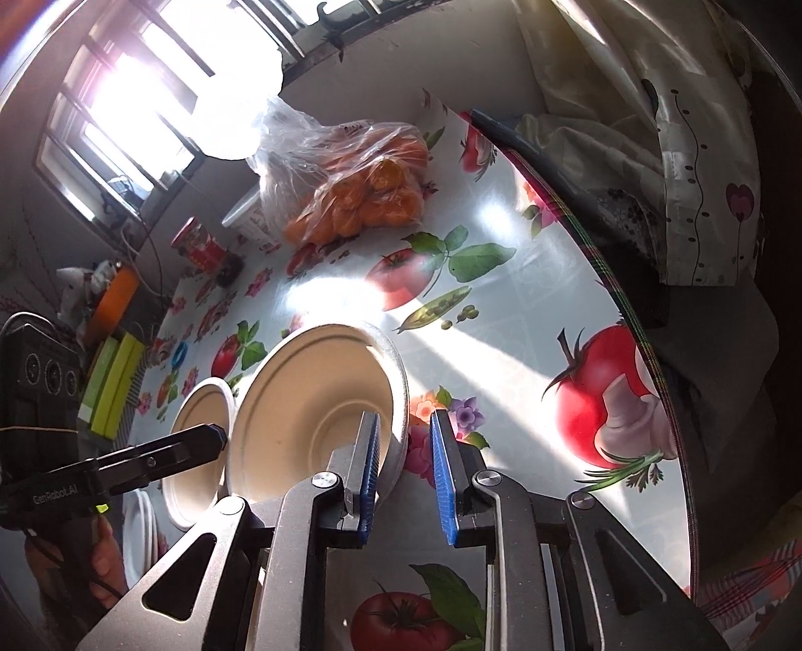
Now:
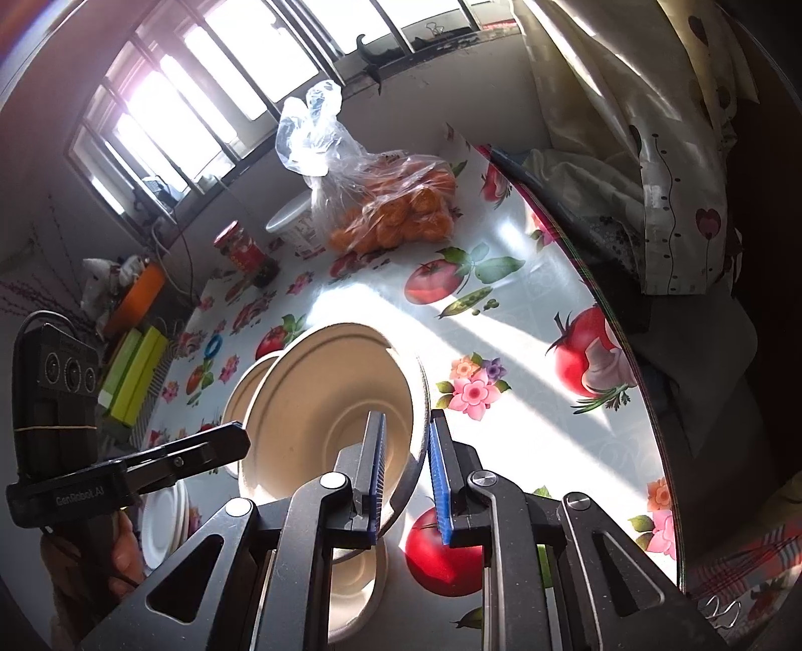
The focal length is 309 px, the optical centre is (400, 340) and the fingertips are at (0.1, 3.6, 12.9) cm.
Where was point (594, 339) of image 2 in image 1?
[618, 376]
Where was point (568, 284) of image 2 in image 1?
[576, 284]
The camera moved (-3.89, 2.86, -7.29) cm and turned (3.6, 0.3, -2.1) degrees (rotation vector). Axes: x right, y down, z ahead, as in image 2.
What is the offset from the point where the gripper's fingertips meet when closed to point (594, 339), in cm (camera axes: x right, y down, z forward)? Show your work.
Same point in image 1: (618, 376)
Lens distortion: too large to triangulate
Depth: about 18.9 cm
Right of the camera: about 13.9 cm
Down from the camera: about 0.0 cm
Offset = (right, down, depth) - fingertips = (13.9, 0.0, 18.9) - (0.1, 3.6, 12.9) = (13.8, -3.6, 6.0) cm
Is that point where the fingertips would close? no
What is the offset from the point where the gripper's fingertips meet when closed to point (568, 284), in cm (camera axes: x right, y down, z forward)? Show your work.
Same point in image 1: (576, 284)
Lens distortion: too large to triangulate
Depth: about 22.1 cm
Right of the camera: about 13.6 cm
Down from the camera: about -4.6 cm
Offset = (right, down, depth) - fingertips = (13.6, -4.6, 22.1) - (0.1, 3.6, 12.9) = (13.5, -8.2, 9.2) cm
Is that point where the fingertips would close? no
